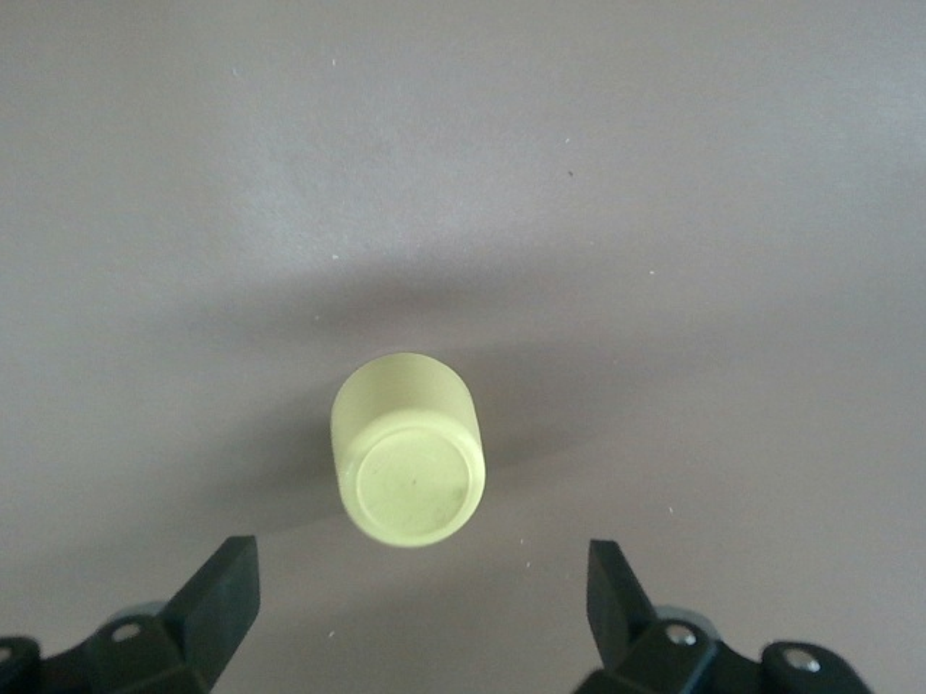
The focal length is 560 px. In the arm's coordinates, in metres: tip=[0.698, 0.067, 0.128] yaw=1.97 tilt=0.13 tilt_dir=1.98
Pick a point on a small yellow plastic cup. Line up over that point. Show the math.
Small yellow plastic cup: pixel (410, 466)
Spot straight below the gripper: (420, 492)
Gap right in the image ≈ -0.004 m
Gap up in the image ≈ 0.010 m
Image right, in the arm's axes = (cos(yaw), sin(yaw)) = (cos(1.97), sin(1.97)) = (-0.389, 0.921)
Image up, in the arm's axes = (-sin(yaw), cos(yaw)) = (-0.921, -0.389)
Move = gap right × image right + gap up × image up = -0.004 × (-0.389, 0.921) + 0.010 × (-0.921, -0.389) = (-0.008, -0.008) m
Goal = tip + move = (0.698, 0.067) + (-0.008, -0.008) = (0.690, 0.059) m
Length of the move = √((-0.008)² + (-0.008)²) = 0.011 m
Already lined up (within 0.02 m)? 0.011 < 0.02, so yes
